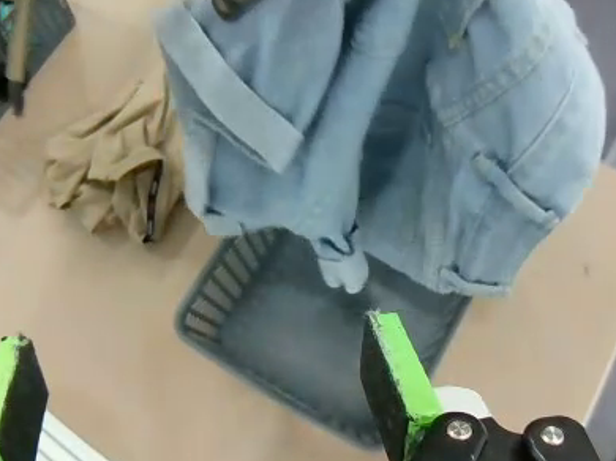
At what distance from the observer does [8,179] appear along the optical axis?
731mm

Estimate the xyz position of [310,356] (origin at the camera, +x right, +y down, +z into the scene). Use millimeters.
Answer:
(2, 133, 600)

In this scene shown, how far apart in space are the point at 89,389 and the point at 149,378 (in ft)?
0.279

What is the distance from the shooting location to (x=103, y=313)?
67.5 cm

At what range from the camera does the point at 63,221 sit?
70.5 cm

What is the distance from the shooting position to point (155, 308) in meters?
0.668

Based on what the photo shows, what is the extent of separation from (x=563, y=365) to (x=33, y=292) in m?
0.643

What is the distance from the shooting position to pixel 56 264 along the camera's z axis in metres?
0.697

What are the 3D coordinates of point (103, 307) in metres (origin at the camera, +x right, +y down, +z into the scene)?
(-0.253, 0.097, 0.676)

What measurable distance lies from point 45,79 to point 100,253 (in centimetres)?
28.7

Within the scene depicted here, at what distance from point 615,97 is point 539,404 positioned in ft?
4.417

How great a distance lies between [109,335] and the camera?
667mm

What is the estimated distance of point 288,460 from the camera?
0.577 meters

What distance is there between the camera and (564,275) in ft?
1.946

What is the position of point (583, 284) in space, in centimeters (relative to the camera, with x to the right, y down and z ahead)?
(30.4, 6.4, 58.4)

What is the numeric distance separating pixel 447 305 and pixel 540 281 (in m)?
0.111

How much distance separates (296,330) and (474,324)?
0.192 metres

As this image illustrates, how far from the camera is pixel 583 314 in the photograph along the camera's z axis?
1.876 ft
